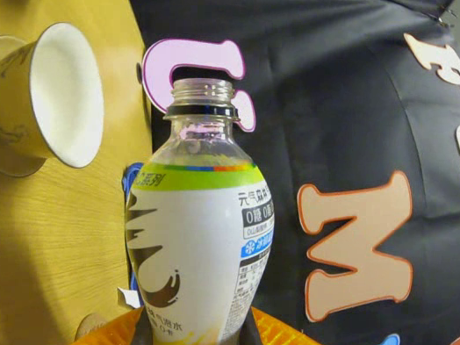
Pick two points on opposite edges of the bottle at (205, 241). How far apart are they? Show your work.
Real span ≈ 5.5 cm
Endpoints: (127, 241), (271, 241)
Span in the image = 271 - 127 = 144 px
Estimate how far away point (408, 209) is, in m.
0.577
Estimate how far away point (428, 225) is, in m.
0.577
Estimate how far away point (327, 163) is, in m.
0.655
